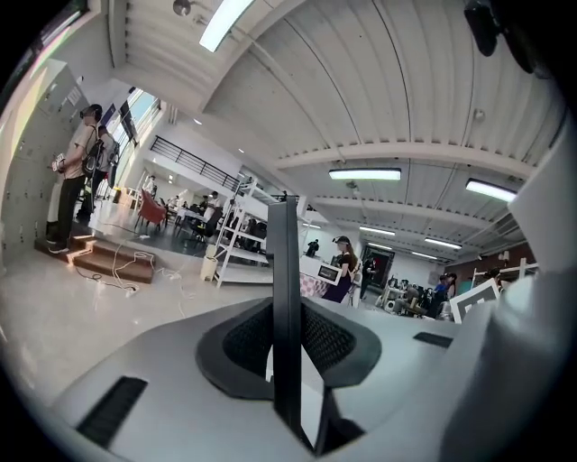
Depth to point x=389, y=198, please. Measure in m. Round it. Answer in a sentence.
Seen from the camera, point x=389, y=198 lies at a depth of 2.7 m.
Kindly provide the distance between point x=289, y=119 and point x=189, y=272. Measure in m. Round it. Answer in a sentence.
As the crow flies, point x=289, y=119 to point x=189, y=272 is 3.0 m.
Assess if point x=270, y=148 is at a larger distance from the camera than point x=289, y=119.
yes
Figure out whether point x=390, y=194 or point x=184, y=218 is nearer the camera. Answer in a sentence.
Of point x=184, y=218 and point x=390, y=194, the lower depth value goes to point x=390, y=194.
Work out how far point x=390, y=194 is from point x=270, y=148. Measure in m. Round it. Tell me briefly.
Straight-line distance, point x=390, y=194 to point x=270, y=148: 2.9 m.
